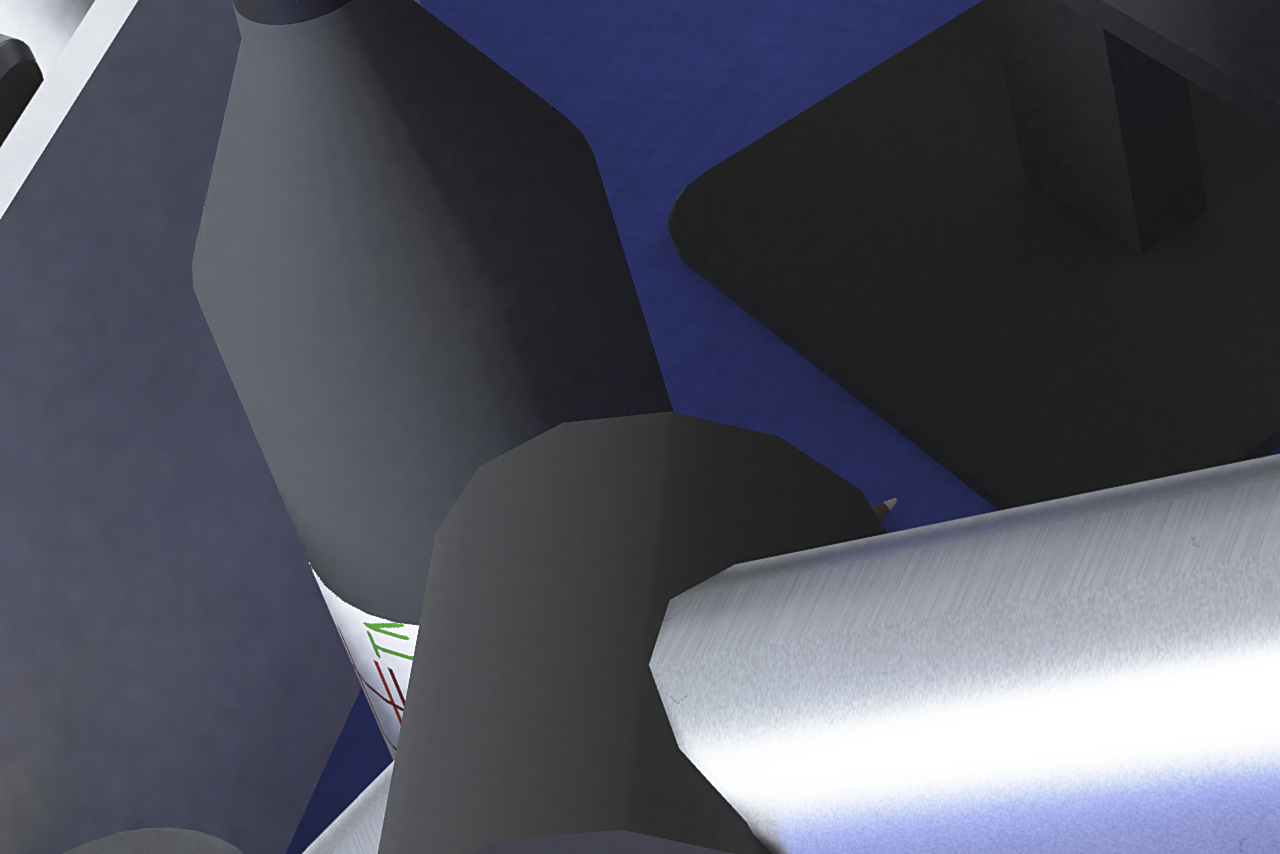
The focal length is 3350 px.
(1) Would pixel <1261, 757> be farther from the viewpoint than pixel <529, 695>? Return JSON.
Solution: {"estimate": false}
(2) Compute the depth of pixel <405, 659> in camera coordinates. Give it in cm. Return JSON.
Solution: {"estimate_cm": 73}
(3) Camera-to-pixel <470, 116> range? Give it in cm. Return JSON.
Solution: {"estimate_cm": 67}
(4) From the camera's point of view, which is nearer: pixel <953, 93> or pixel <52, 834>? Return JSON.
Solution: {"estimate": "pixel <52, 834>"}
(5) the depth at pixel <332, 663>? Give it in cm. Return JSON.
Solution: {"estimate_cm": 92}
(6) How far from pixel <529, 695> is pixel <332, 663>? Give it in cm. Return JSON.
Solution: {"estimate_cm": 38}
